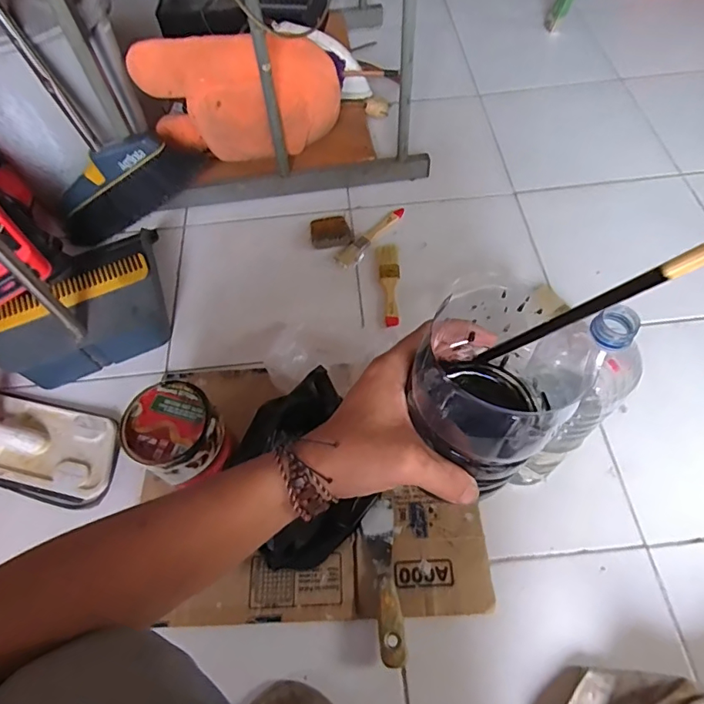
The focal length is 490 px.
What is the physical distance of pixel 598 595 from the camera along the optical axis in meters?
0.538

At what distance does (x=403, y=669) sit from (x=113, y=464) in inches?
16.96

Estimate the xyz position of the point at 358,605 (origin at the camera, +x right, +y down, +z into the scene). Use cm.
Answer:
(0.7, 28.3, 54.2)

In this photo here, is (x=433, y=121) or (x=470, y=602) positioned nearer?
(x=470, y=602)

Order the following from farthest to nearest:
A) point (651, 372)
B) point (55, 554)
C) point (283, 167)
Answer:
1. point (283, 167)
2. point (651, 372)
3. point (55, 554)

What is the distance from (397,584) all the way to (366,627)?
5.5 cm

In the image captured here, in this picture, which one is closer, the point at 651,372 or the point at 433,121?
the point at 651,372

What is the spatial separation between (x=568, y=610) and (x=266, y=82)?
80.1 centimetres

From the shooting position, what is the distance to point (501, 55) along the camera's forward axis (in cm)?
131.3

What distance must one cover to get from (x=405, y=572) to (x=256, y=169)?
70.1 centimetres

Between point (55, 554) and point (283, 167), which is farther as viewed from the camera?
point (283, 167)

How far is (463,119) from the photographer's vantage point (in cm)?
98.6

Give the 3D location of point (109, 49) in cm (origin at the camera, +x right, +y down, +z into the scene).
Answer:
(-37.0, -46.1, 74.1)

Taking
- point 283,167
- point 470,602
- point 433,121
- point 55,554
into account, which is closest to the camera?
point 55,554

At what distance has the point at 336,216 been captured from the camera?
2.786ft

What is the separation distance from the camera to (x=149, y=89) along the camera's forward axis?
780mm

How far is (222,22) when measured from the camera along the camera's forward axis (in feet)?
3.395

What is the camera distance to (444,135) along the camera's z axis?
0.966m

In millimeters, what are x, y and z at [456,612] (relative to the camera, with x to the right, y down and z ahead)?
(116, 289, 538)

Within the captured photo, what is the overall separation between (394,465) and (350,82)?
3.072 ft

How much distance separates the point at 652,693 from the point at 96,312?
2.599ft

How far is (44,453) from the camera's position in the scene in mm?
650

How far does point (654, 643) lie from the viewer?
51.1cm
